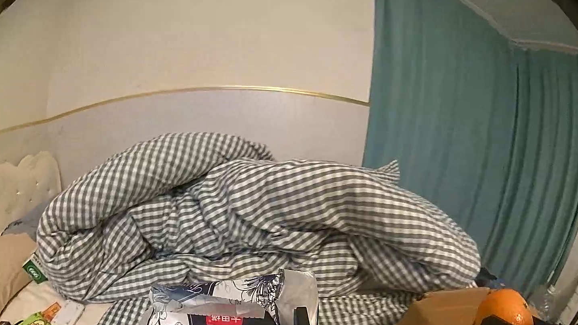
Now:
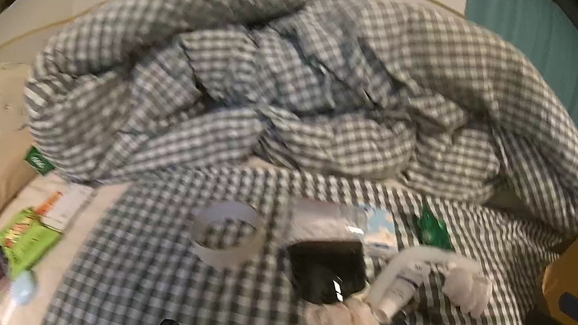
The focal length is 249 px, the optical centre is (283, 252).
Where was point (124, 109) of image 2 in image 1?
[100, 256]
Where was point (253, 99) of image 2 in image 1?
[179, 251]
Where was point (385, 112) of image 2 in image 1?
[261, 250]
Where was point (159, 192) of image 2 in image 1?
[128, 313]
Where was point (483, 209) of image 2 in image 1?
[353, 296]
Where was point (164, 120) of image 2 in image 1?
[126, 265]
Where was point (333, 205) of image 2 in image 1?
hidden
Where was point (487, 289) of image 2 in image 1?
out of view
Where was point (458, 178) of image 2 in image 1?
[324, 281]
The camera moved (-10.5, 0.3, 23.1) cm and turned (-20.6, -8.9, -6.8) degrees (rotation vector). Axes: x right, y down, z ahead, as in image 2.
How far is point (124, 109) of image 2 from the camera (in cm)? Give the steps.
Match in image 1: (100, 256)
Lens distortion: too large to triangulate
Depth ~ 28.1 cm
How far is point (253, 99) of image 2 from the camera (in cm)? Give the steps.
Match in image 1: (179, 251)
Lens distortion: too large to triangulate
Depth ~ 33.4 cm
